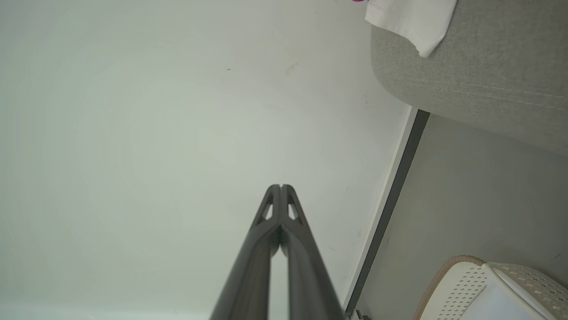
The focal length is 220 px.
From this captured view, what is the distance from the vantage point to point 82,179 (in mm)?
661

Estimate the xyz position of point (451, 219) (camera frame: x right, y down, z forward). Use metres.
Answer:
(0.448, 0.109, 0.553)

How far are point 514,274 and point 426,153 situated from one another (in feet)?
1.389

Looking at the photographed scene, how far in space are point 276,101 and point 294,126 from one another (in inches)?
3.33

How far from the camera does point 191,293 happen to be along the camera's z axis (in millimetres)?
910

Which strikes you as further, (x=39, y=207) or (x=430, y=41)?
(x=39, y=207)

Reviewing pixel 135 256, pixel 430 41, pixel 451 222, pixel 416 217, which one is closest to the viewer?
pixel 430 41

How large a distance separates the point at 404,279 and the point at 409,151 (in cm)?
43.3

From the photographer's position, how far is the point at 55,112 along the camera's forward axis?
1.868 feet

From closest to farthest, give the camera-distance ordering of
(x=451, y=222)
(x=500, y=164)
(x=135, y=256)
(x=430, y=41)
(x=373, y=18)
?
(x=430, y=41), (x=373, y=18), (x=500, y=164), (x=451, y=222), (x=135, y=256)

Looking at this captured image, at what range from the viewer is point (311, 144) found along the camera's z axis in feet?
2.139

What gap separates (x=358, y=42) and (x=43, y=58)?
0.805m

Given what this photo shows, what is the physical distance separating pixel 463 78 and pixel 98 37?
736mm

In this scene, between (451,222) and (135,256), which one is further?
(135,256)

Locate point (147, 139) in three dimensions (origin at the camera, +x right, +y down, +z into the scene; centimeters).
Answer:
(-39.0, -11.3, 62.3)

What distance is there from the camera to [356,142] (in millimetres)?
657

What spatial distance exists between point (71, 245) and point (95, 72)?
0.643 meters

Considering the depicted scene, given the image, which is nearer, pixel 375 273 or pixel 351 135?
pixel 351 135

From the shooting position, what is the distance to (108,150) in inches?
24.77

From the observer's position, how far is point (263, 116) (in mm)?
610

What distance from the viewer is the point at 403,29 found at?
0.229 metres

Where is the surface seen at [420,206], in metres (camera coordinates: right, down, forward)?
(0.439, 0.091, 0.675)

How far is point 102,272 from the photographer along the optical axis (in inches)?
32.87
